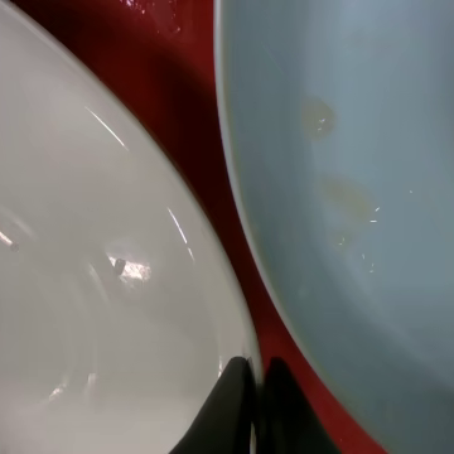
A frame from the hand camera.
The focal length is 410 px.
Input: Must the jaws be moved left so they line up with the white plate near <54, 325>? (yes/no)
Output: Yes
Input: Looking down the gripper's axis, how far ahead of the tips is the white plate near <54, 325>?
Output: 0.024 meters
